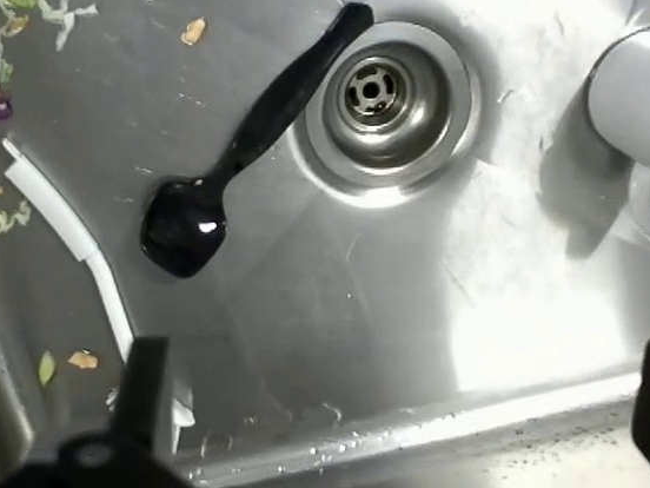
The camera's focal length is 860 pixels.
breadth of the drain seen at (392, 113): 12.1 centimetres.
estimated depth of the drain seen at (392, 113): 59.1 centimetres.
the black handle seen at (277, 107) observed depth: 56.8 centimetres.
